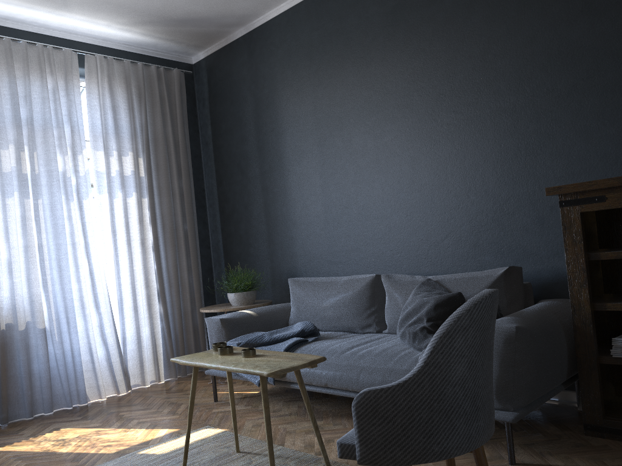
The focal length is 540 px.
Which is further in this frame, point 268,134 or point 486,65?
point 268,134

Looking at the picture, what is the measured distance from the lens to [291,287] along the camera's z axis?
3.99m

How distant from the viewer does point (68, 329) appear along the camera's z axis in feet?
13.4

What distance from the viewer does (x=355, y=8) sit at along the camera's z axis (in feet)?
12.6

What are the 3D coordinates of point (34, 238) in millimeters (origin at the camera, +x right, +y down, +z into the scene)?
(-2033, -21, 3957)

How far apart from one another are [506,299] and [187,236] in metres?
3.00

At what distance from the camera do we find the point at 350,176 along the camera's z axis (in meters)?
3.98

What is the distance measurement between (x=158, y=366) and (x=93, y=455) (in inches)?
65.3

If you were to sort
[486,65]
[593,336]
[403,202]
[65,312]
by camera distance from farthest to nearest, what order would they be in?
1. [65,312]
2. [403,202]
3. [486,65]
4. [593,336]

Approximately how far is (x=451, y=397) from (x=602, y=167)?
1.85 meters

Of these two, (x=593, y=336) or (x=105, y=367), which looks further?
(x=105, y=367)

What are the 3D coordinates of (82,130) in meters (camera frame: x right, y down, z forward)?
(-1.84, -0.90, 4.33)

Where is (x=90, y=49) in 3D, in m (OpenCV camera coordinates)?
(-1.88, -1.65, 4.61)

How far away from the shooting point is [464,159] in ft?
10.9

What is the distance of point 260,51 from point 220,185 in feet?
4.25

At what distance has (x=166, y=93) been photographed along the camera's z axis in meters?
4.84

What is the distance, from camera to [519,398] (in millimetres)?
2290

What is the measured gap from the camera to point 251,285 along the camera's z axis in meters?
4.25

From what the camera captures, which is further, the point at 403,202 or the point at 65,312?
the point at 65,312

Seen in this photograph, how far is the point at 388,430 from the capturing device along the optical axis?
4.98 feet

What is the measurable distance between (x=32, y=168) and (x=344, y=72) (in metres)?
2.41

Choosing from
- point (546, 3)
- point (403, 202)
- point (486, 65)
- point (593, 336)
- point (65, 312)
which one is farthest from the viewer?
point (65, 312)

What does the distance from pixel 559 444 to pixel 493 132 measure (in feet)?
5.68
